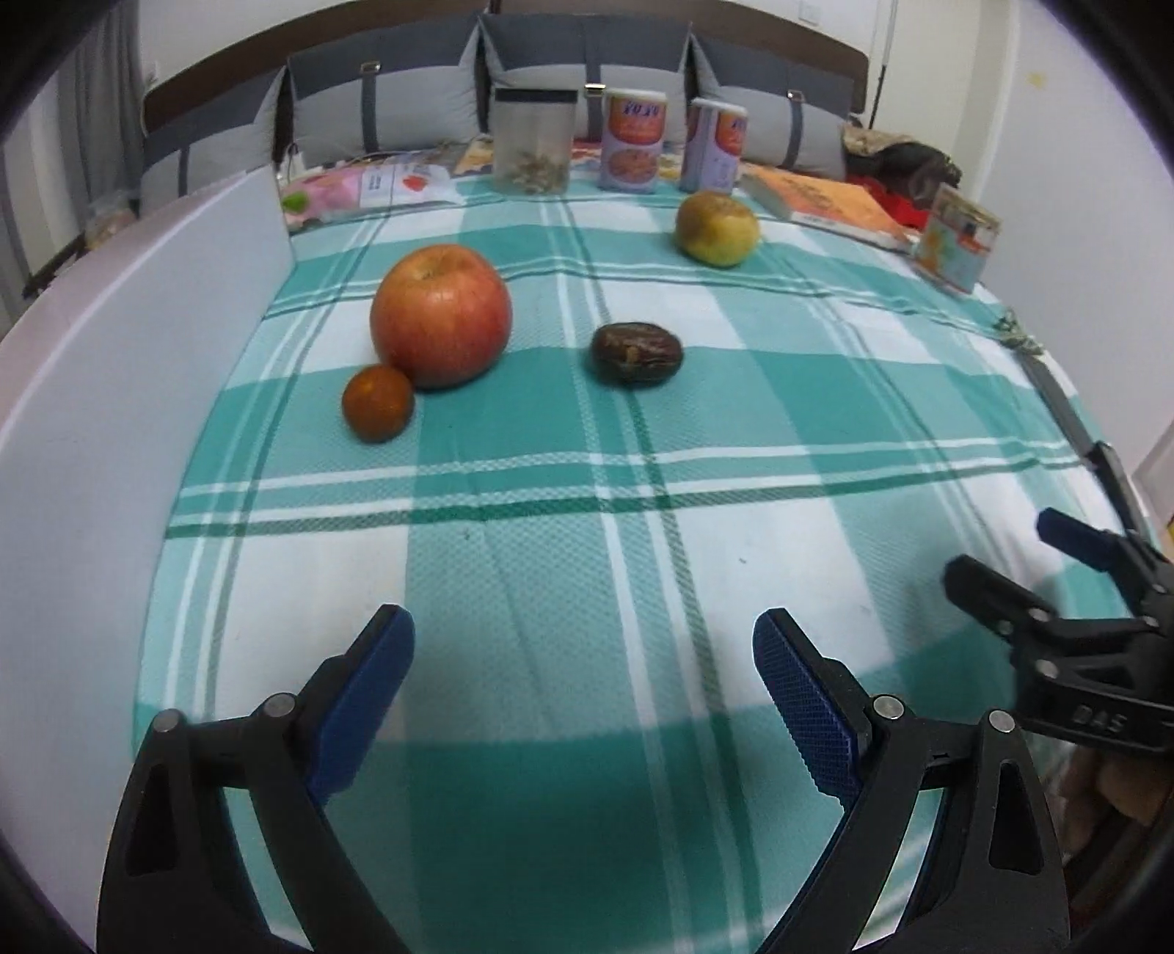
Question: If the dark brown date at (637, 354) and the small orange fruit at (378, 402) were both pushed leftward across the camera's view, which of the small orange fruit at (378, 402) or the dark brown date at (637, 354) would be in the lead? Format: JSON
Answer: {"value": "the small orange fruit"}

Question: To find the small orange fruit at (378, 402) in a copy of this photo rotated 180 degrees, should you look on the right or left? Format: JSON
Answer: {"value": "right"}

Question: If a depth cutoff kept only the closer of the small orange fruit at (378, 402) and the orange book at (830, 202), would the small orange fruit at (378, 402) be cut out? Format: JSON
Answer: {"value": "no"}

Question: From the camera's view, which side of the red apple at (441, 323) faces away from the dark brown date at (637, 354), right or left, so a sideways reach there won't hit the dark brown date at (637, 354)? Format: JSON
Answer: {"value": "left"}

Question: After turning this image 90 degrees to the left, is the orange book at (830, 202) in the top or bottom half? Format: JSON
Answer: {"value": "top"}

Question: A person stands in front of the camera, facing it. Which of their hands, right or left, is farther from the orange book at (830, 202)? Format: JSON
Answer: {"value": "right"}

